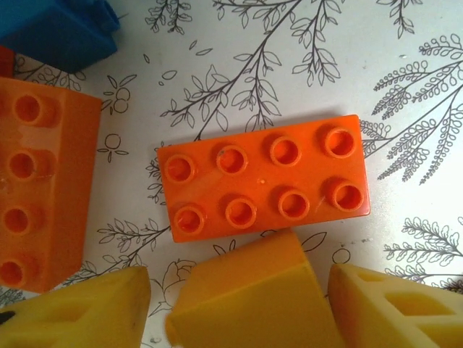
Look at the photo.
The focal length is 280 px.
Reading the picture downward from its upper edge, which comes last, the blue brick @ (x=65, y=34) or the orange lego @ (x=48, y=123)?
The orange lego.
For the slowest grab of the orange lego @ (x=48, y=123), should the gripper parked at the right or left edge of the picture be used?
Right.
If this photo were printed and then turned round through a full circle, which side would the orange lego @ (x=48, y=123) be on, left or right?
Left.
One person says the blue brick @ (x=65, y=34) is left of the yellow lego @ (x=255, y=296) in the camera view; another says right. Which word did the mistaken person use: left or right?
Right.
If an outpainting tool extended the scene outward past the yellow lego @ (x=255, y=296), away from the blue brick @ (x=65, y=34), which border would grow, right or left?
Right.
